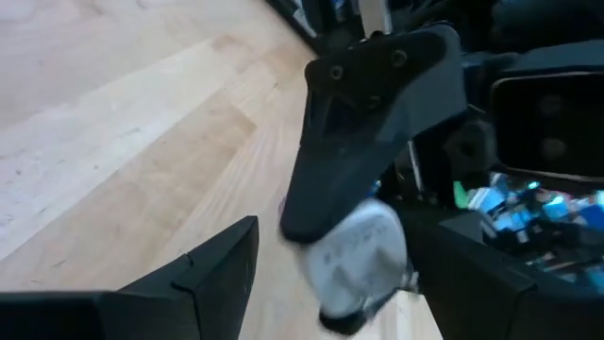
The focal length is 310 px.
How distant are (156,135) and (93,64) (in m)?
0.061

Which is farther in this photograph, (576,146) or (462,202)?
(462,202)

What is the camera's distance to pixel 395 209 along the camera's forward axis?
0.430 feet

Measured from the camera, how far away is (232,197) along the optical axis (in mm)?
224

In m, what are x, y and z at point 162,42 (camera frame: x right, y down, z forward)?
(-0.122, -0.112, 0.261)

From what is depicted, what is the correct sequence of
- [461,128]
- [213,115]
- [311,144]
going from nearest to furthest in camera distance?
[311,144], [461,128], [213,115]

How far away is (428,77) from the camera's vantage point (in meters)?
0.101

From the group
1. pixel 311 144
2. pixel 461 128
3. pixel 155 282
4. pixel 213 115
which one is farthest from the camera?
pixel 213 115

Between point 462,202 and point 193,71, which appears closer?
point 462,202

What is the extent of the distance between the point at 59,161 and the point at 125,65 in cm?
9.6

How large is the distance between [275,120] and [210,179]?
0.126 metres

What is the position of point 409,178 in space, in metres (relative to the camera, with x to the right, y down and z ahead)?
(0.049, 0.002, 0.142)

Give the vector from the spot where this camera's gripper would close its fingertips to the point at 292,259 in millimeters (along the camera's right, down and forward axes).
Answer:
(-20, 46, 124)

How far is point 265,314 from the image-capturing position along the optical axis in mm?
191

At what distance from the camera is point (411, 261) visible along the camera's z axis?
0.333ft

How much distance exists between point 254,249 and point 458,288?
0.059 meters

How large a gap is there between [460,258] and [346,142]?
4.5cm

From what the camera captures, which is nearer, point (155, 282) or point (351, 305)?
point (155, 282)

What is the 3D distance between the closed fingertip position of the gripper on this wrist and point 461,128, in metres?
0.070

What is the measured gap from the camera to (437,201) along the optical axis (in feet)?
0.465

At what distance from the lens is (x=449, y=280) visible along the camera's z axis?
81 millimetres

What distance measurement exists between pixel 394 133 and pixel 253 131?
0.672ft

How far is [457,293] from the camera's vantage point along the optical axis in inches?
3.06

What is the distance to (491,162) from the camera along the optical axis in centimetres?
13.3

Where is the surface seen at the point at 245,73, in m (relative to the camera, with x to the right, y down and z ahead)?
(-0.064, -0.109, 0.331)

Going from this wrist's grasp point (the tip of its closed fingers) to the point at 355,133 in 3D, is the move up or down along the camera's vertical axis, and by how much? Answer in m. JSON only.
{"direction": "up", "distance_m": 0.032}

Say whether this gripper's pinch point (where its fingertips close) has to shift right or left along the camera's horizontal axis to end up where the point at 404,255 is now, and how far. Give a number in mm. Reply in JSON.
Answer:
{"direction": "right", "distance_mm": 19}
